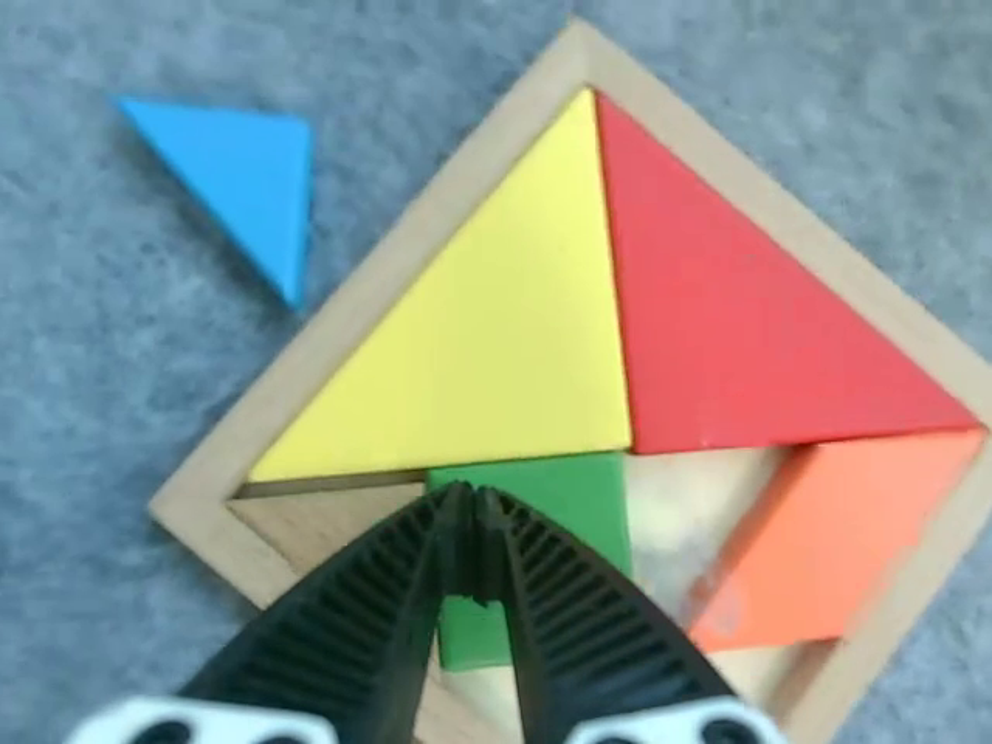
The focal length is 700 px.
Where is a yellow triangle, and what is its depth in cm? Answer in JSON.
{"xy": [482, 343], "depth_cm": 12.5}
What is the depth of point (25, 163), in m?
0.128
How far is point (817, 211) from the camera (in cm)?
14.4
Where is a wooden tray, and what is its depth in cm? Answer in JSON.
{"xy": [199, 502], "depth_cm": 12.0}
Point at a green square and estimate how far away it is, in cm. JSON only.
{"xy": [578, 495], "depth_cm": 12.5}
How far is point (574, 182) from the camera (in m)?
0.130
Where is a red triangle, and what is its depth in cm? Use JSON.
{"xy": [729, 310], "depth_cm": 13.0}
